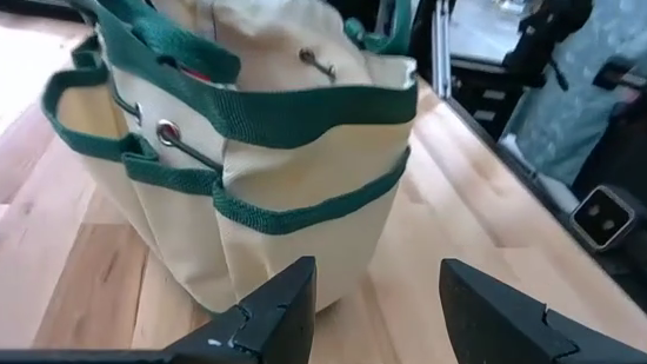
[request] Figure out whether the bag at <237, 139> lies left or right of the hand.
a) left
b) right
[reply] a)
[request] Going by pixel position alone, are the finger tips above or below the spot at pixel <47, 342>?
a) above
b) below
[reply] a)
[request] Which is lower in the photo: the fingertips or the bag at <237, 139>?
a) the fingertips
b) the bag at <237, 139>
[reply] a)
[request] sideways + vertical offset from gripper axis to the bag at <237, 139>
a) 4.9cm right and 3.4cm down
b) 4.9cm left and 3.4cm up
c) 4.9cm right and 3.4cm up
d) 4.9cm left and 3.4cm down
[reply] b)
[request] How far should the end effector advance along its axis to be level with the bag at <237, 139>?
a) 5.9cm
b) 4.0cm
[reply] b)
